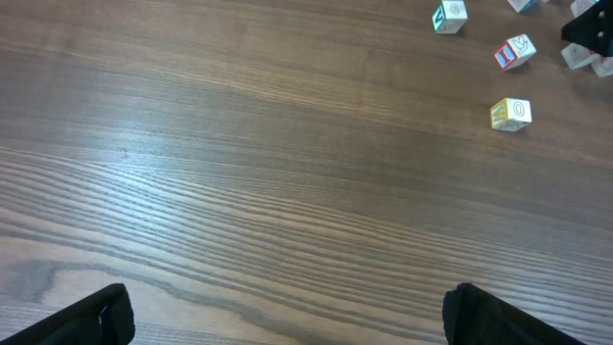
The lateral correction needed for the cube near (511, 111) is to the right.
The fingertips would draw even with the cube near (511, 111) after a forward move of 32.6 cm.
